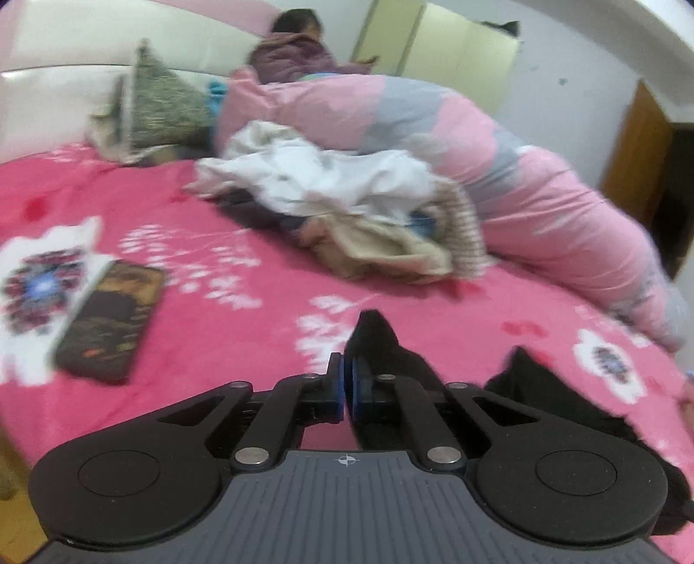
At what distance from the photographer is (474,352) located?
0.302m

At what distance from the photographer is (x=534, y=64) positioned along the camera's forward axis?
173.7 centimetres

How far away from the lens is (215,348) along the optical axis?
23.3cm

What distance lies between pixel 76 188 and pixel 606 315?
0.970m

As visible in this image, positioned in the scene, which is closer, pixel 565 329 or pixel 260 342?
pixel 260 342

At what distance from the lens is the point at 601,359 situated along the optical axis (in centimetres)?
34.3

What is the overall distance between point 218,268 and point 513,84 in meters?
2.543

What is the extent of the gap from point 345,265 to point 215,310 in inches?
6.07

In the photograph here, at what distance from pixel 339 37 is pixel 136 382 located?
2143 mm

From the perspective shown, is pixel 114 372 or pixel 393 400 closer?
pixel 393 400

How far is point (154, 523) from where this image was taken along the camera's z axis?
1.52 inches

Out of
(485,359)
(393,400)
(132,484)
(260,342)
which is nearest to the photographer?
(132,484)

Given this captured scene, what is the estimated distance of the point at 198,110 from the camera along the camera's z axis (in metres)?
0.574

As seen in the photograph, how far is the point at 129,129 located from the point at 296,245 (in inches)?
18.79

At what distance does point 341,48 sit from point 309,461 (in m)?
2.231

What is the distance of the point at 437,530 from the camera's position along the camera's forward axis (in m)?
0.042

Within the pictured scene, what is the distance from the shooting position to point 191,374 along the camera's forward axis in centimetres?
20.5

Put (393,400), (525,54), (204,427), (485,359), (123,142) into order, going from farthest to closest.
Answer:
(525,54) > (123,142) > (485,359) > (393,400) > (204,427)

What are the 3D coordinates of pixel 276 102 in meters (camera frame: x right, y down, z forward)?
(-0.137, -0.353, 0.543)

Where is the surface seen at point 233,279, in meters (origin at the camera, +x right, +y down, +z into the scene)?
(-0.116, -0.007, 0.315)

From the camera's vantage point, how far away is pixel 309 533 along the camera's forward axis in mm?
43

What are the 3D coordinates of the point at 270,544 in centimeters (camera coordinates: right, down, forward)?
(-1.3, 4.2, 4.0)

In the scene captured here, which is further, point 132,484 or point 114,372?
point 114,372
